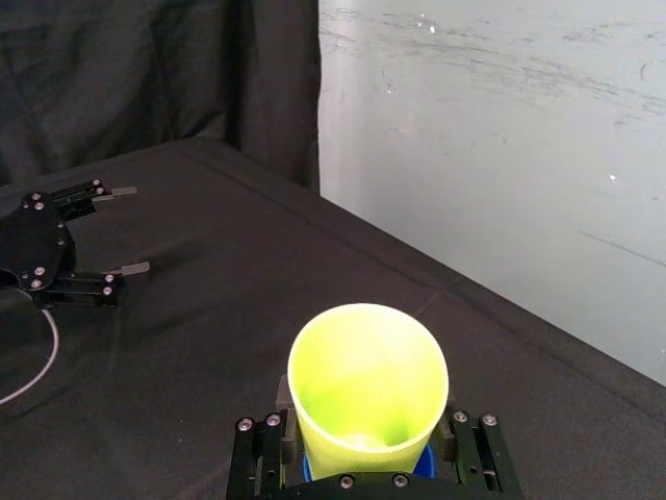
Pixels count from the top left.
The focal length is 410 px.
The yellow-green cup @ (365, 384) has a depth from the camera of 18.1 centimetres.
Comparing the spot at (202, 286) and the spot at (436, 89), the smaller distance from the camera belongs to the spot at (202, 286).
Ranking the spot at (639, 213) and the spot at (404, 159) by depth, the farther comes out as the spot at (404, 159).
